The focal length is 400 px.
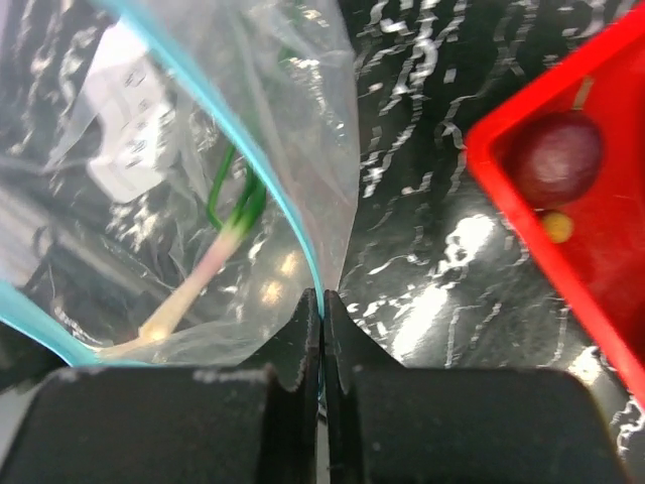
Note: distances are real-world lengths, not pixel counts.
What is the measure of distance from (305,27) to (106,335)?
14.16 inches

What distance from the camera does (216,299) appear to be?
0.404 metres

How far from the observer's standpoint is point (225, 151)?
37.7 centimetres

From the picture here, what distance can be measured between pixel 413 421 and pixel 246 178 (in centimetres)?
36.0

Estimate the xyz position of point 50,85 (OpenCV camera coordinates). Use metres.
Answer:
(-0.300, -0.176, 0.425)

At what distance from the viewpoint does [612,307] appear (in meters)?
0.297

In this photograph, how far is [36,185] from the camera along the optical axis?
1.479 ft

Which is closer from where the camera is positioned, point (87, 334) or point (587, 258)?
point (587, 258)

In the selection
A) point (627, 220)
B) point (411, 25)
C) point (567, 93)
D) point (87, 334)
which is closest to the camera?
point (567, 93)

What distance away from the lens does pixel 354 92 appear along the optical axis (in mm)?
333

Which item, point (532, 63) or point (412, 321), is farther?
point (412, 321)

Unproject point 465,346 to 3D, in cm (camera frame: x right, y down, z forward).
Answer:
(11.9, 8.6, 33.9)

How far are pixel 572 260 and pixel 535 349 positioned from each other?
7.9 cm

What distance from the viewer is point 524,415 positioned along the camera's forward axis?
0.032 m

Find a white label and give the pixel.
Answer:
[126, 151]

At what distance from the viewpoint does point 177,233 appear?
406 millimetres

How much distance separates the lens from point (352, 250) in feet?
1.162

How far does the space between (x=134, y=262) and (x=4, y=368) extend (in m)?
0.149
